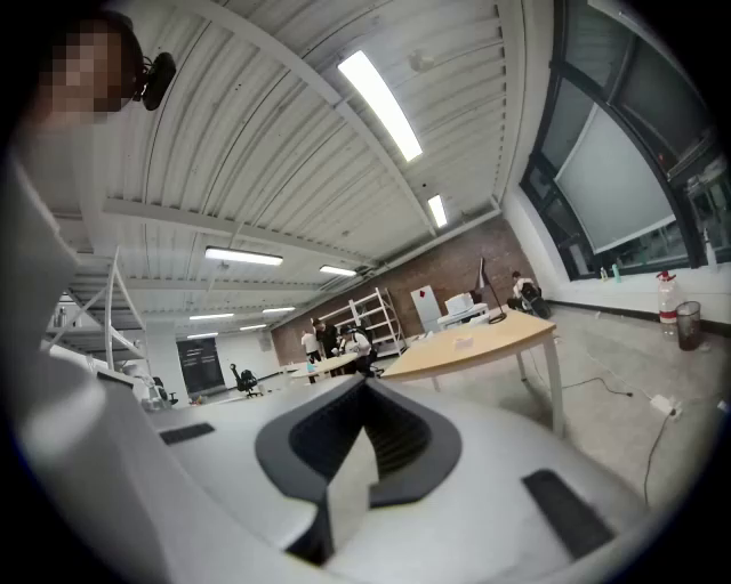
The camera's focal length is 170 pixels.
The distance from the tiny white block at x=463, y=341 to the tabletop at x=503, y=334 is 24 cm.
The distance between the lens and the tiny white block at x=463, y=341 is 96 cm.
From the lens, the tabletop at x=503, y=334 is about 84 cm away.
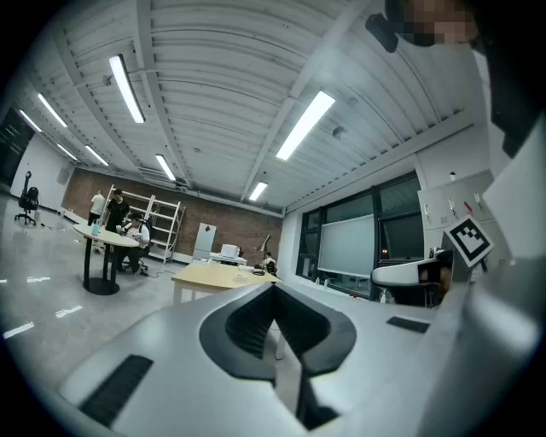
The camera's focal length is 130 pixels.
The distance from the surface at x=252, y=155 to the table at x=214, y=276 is 242 cm.
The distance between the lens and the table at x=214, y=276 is 106 cm.
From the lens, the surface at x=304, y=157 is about 240 cm away.
